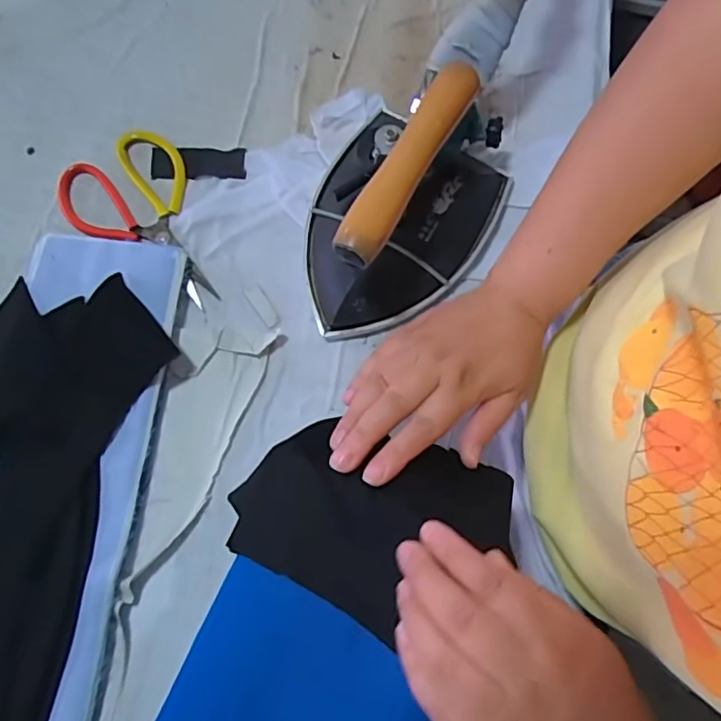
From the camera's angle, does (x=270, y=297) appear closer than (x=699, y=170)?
No

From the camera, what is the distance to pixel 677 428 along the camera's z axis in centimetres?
24.8

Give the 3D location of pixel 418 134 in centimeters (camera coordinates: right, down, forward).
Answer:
(4.0, -15.8, 40.2)

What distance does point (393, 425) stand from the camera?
0.326m

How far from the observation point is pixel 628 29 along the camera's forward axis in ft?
3.671

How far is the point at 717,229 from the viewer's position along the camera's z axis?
20.8 cm

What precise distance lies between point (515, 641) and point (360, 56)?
51.2 cm

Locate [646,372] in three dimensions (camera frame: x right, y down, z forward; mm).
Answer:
(135, 6, 272)

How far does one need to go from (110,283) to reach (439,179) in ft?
0.917

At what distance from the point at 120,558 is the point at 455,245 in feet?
1.159

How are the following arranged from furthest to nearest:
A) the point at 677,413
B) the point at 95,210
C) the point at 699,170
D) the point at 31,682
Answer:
1. the point at 95,210
2. the point at 31,682
3. the point at 699,170
4. the point at 677,413

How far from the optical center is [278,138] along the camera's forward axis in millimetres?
532

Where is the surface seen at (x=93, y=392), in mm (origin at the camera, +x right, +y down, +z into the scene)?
(-206, 25, 443)

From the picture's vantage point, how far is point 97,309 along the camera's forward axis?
452 millimetres

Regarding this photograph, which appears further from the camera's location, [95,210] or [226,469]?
[95,210]

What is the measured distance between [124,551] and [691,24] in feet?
1.535

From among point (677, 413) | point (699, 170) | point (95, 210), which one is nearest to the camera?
point (677, 413)

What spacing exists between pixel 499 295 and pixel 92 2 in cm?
50.7

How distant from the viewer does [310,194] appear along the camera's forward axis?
1.676 ft

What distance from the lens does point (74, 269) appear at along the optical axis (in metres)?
0.468

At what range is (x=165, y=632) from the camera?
0.418 m

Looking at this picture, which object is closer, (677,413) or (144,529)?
(677,413)

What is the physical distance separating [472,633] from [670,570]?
3.53 inches
